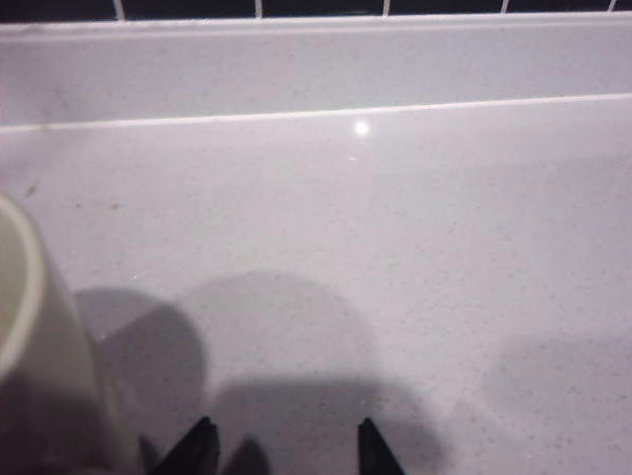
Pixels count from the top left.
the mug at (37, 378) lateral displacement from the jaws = Left 38 millimetres
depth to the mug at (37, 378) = 75 millimetres
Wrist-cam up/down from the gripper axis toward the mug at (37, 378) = Up
